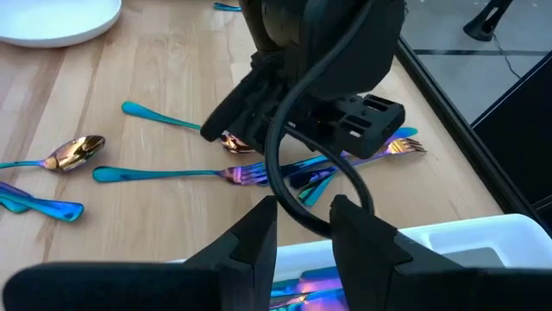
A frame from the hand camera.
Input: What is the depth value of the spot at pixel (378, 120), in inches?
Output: Close to 8.4 in.
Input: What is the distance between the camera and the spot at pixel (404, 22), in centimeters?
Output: Somewhere near 235.1 cm.
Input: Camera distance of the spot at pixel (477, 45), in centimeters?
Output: Roughly 227.2 cm.
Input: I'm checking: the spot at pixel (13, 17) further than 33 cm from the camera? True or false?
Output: True
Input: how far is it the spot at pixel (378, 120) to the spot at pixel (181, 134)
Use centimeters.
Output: Approximately 23.6 cm.
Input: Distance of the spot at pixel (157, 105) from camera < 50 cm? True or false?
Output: True
